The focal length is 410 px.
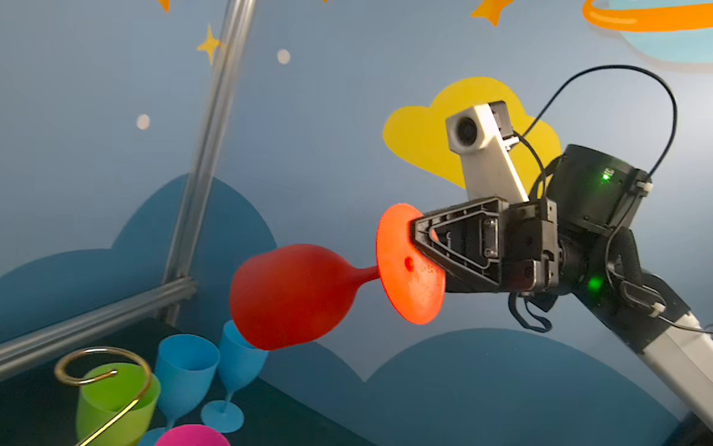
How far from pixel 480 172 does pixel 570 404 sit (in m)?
0.597

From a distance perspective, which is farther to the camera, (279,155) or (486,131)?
(279,155)

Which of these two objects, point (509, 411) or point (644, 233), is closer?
point (644, 233)

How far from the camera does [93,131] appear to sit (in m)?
0.607

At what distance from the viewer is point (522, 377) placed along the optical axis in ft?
2.452

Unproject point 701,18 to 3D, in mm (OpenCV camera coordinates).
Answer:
(504, -277, 618)

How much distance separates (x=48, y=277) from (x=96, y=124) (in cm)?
23.3

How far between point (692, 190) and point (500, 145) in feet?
1.711

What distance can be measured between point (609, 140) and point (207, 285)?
81.8 centimetres

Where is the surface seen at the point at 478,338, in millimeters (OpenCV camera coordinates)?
(230, 206, 761)

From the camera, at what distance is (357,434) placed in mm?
851

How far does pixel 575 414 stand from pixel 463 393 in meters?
0.199

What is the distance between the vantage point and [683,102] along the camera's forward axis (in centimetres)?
63.4

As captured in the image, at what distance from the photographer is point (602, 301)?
35.1 cm

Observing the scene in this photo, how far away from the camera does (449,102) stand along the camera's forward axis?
722 mm

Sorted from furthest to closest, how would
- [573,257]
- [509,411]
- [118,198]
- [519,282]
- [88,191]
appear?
[509,411]
[118,198]
[88,191]
[573,257]
[519,282]

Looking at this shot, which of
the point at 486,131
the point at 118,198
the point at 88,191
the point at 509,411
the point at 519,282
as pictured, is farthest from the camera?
the point at 509,411

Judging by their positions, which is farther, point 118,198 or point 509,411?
point 509,411

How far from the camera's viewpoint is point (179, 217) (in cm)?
87.6

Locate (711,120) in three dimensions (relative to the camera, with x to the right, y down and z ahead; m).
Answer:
(0.535, -0.143, 0.627)

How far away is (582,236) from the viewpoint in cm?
35.4

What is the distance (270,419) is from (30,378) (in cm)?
38.8

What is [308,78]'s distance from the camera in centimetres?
78.4
